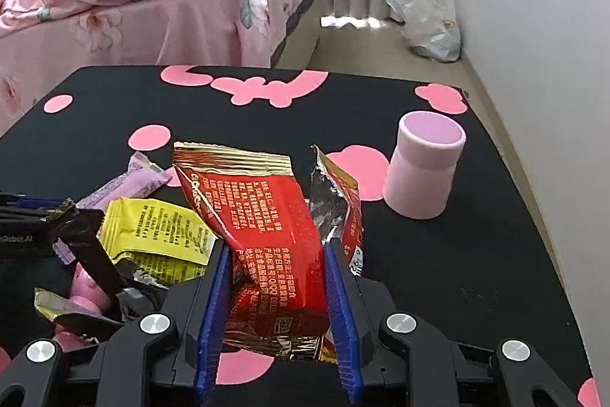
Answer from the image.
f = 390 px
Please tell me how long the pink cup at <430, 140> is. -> 7.9 centimeters
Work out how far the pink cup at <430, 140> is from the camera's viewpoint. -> 24.4 centimeters
